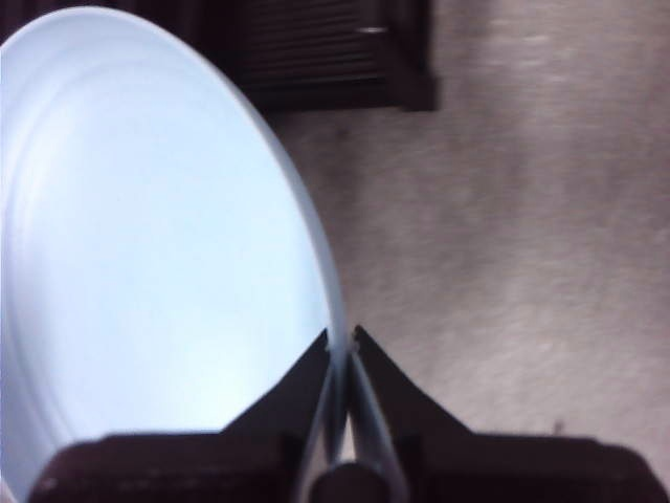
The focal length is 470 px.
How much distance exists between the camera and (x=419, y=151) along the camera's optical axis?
0.228 meters

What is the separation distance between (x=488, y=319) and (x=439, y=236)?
0.044 metres

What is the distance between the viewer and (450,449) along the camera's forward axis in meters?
0.056

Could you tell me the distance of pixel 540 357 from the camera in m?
0.205

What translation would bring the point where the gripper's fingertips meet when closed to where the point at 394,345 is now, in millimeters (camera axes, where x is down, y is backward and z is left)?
(21, -96, -25)

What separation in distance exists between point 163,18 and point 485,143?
0.531 feet

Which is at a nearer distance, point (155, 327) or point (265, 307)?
point (265, 307)

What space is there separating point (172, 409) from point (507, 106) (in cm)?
18.7

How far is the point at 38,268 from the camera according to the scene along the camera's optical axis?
0.202m

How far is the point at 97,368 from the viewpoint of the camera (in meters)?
0.194

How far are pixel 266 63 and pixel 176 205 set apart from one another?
0.128 meters

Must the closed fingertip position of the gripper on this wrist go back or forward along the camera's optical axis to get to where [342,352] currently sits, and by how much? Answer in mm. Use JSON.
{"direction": "back", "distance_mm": 20}

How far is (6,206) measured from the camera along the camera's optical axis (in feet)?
0.662

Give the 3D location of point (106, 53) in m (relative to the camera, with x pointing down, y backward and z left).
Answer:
(-0.064, -0.156, 0.078)

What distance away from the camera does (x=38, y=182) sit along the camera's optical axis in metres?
0.192

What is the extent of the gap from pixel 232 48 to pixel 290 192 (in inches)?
6.91

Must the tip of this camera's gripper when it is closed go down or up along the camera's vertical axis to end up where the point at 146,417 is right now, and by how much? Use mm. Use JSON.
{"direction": "down", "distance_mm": 39}

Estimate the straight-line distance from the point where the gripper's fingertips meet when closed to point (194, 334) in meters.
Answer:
0.062

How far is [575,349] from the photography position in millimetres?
200

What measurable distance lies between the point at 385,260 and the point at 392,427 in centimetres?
15.4

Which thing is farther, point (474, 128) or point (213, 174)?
point (474, 128)

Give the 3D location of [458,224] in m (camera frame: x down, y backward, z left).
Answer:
(-0.012, -0.220, -0.053)

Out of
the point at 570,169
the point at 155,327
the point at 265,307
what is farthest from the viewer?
the point at 570,169

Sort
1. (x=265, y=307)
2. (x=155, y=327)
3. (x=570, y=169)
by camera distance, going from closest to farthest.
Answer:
(x=265, y=307) → (x=155, y=327) → (x=570, y=169)

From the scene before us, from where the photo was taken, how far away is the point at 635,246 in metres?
0.191

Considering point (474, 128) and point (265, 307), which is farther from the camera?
point (474, 128)

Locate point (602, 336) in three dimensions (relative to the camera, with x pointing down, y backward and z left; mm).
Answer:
(36, -196, -107)
